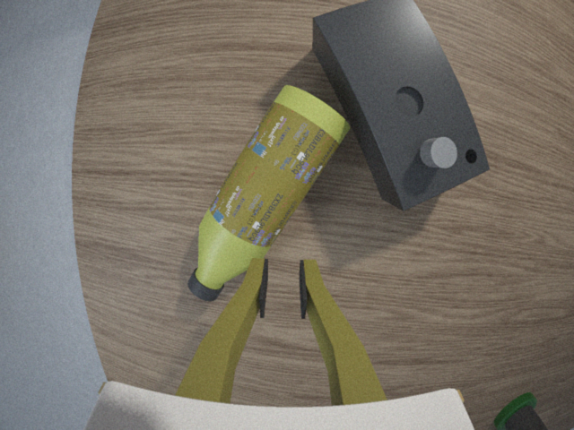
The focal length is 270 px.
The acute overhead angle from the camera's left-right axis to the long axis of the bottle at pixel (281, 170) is 57°.
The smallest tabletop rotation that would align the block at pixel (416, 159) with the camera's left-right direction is 65°.
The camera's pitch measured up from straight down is 12°.
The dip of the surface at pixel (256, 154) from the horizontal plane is 30°.
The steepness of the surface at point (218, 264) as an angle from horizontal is 25°.
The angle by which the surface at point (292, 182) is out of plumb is 56°.
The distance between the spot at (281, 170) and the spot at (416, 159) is 4 in.
